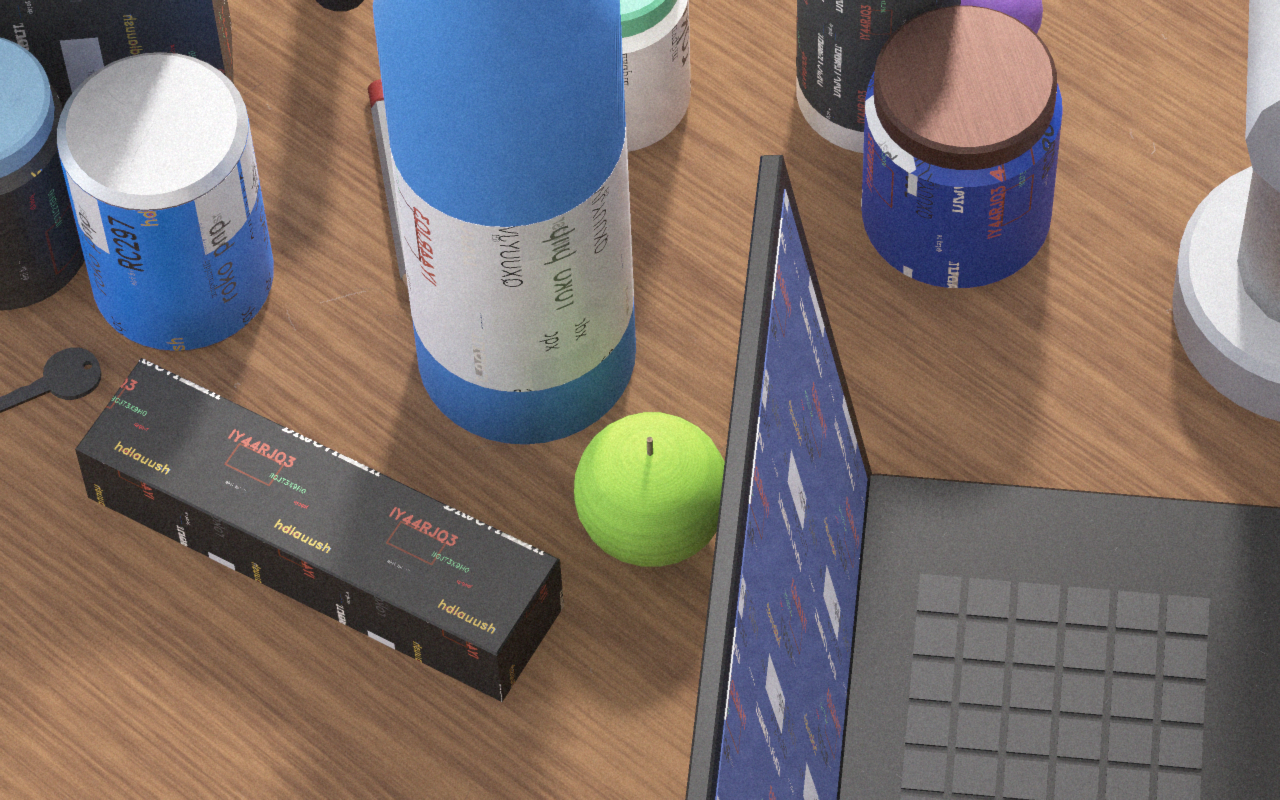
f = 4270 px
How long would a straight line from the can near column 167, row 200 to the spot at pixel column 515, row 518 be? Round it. 0.2 metres
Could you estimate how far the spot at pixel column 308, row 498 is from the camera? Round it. 1.6 metres
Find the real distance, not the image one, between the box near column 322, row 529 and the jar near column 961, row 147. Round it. 0.3 metres
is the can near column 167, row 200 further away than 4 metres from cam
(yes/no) no
